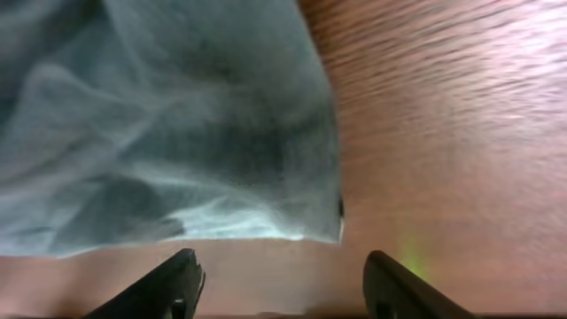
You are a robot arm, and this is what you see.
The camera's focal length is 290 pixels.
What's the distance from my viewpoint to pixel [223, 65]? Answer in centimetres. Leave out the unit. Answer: 7.5
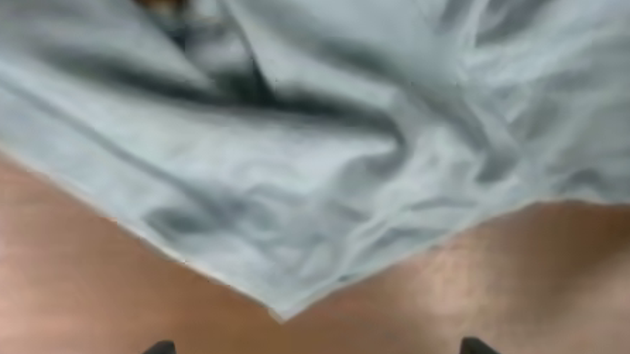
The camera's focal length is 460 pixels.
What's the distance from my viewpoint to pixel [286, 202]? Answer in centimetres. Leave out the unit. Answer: 17.8
